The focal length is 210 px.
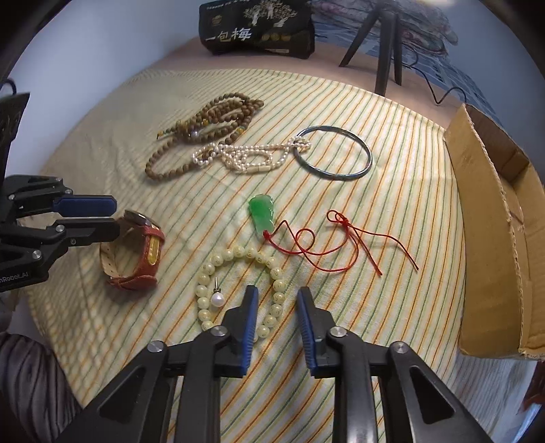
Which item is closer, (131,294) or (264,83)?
(131,294)

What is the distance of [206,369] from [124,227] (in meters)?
0.136

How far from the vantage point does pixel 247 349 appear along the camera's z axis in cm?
7.4

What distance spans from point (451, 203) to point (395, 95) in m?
0.210

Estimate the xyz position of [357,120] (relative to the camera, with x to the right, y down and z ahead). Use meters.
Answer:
(0.090, -0.124, 0.187)

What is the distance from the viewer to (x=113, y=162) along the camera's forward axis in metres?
0.185

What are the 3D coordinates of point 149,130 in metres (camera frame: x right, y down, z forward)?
(-0.154, -0.132, 0.201)

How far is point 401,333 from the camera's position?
0.108m

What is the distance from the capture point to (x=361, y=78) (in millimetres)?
250

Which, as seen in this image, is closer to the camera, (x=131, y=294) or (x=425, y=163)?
(x=131, y=294)

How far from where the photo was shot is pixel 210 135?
18.1 centimetres

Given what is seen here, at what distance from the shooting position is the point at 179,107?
21.6 centimetres

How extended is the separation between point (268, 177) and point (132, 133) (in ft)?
0.673

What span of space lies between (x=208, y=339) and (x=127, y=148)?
0.242 metres

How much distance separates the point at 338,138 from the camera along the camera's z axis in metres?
0.174

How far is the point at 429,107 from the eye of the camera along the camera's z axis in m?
0.222

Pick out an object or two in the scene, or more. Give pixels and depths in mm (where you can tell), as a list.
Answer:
- red cord (345, 224)
- open cardboard box (493, 238)
- green jade pendant (260, 211): 144 mm
- pearl necklace (245, 155)
- pearl earring (217, 300): 123 mm
- black printed bag (255, 30)
